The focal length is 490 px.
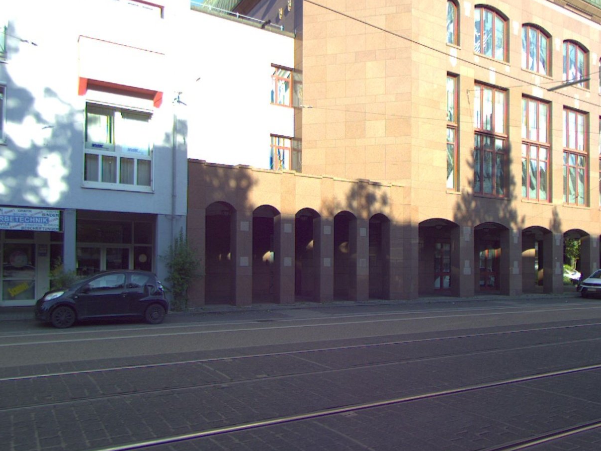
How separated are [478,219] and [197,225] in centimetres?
1447

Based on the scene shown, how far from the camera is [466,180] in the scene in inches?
944

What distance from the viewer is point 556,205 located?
2787cm

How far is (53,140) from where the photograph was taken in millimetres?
14646

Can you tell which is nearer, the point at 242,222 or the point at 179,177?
the point at 179,177

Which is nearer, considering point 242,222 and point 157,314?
point 157,314

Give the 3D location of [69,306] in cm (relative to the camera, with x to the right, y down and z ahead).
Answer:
(-594, 200, 1242)

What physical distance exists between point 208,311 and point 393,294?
8475 mm

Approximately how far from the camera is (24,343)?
36.6 feet

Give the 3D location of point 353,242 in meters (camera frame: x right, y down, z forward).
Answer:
(2.21, 0.71, 20.29)

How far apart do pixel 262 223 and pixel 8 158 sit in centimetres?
1122

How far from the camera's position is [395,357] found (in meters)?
8.13

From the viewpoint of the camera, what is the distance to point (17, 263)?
16.5 m

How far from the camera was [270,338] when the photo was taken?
443 inches

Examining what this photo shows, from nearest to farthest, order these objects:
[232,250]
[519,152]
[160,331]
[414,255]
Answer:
[160,331] < [232,250] < [414,255] < [519,152]

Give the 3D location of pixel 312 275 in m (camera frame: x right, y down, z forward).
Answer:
(0.49, 1.91, 19.49)

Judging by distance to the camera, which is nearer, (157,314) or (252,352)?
(252,352)

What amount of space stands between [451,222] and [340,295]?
6.27 meters

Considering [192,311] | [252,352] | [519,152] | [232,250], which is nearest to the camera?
[252,352]

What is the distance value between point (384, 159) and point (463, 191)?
4.65 m

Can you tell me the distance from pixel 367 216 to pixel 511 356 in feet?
41.7

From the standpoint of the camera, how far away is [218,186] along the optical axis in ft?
56.5

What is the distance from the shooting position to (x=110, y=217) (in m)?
15.4
